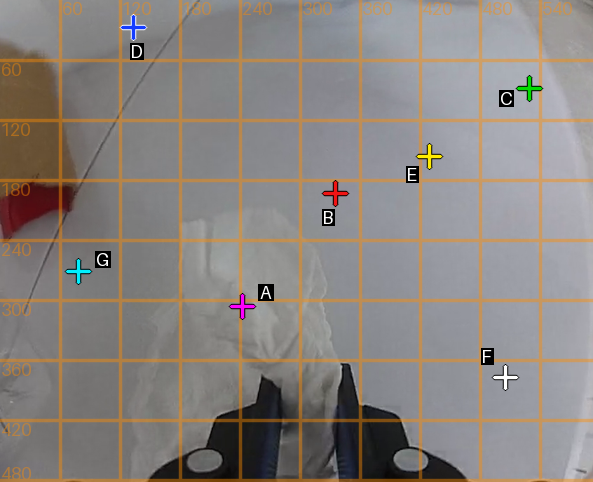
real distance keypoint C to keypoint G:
24cm.
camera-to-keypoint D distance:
21cm.
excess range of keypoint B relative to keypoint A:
7cm.
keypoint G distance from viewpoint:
16cm.
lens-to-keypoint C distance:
20cm.
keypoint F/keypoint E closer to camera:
Keypoint F.
